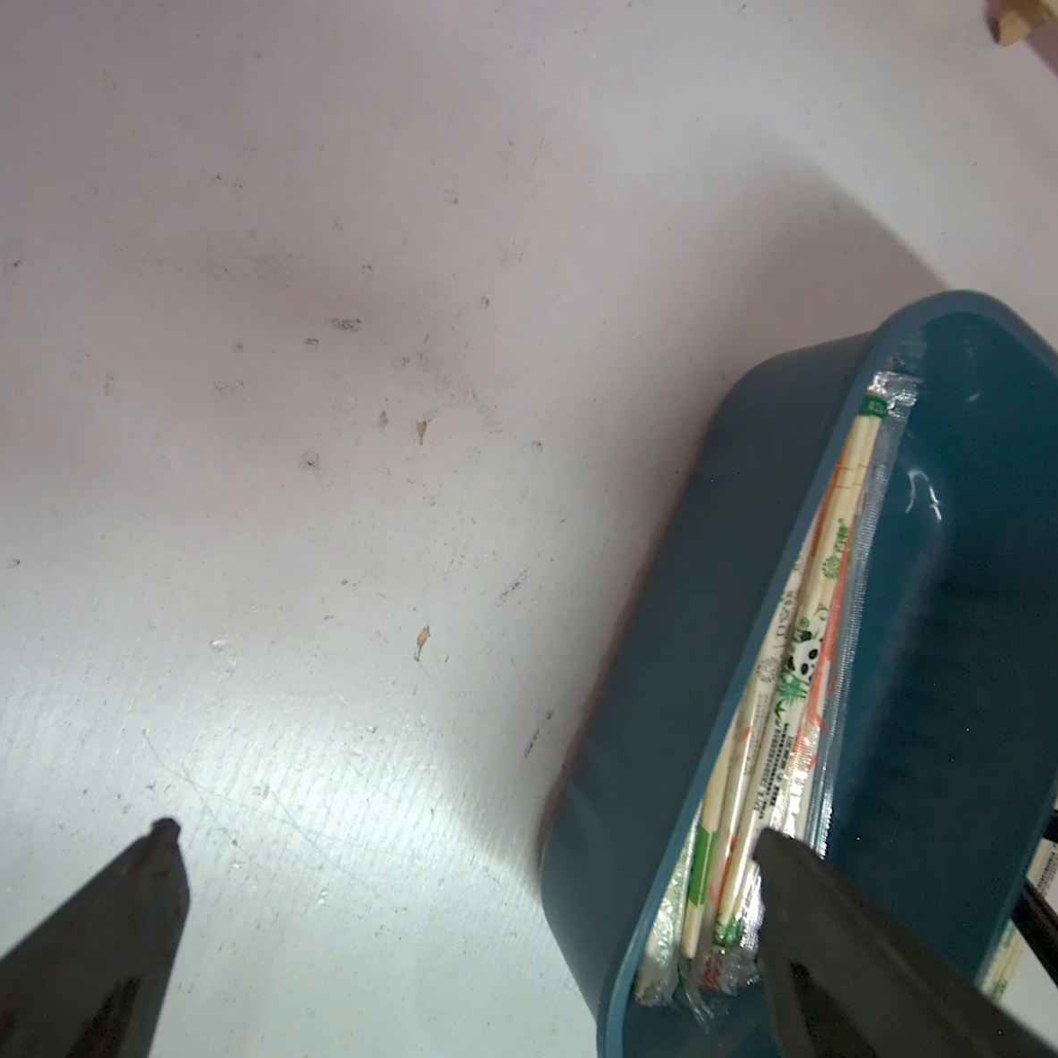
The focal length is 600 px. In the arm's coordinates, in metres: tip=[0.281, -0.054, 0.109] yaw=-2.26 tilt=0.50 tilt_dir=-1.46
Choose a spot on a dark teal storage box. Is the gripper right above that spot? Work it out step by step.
Dark teal storage box: pixel (1008, 545)
Where the gripper would land: (346, 671)
Error right in the picture ≈ 0.265 m
Error up in the picture ≈ 0.027 m
Picture right, in the arm's axes = (cos(yaw), sin(yaw)) = (cos(-2.26), sin(-2.26)) = (-0.636, -0.772)
Picture up, in the arm's axes = (-sin(yaw), cos(yaw)) = (0.772, -0.636)
Move = error right × picture right + error up × picture up = 0.265 × (-0.636, -0.772) + 0.027 × (0.772, -0.636) = (-0.148, -0.222) m
New position = tip + move = (0.281, -0.054) + (-0.148, -0.222) = (0.133, -0.276) m
Length of the move = √((-0.148)² + (-0.222)²) = 0.267 m
Lined up (within 0.02 m)? 0.267 ≥ 0.02, so no
